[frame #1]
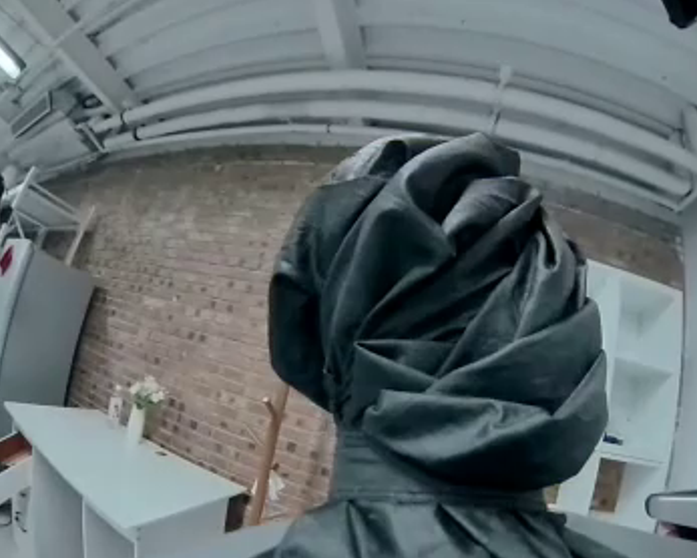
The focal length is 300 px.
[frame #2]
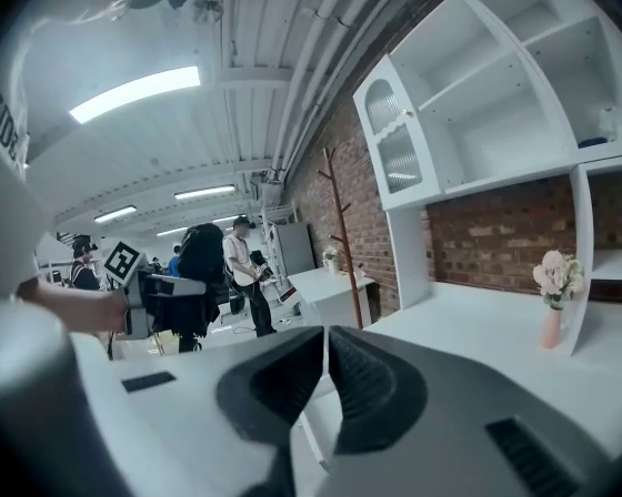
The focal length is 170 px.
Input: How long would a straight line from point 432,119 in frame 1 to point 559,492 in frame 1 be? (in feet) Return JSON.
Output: {"value_ft": 5.5}
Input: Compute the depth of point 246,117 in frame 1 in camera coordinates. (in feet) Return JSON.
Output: {"value_ft": 5.6}
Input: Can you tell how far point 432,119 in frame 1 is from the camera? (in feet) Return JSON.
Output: {"value_ft": 4.5}
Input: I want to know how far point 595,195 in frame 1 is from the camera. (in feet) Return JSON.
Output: {"value_ft": 4.3}
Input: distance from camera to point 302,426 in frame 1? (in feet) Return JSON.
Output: {"value_ft": 3.9}
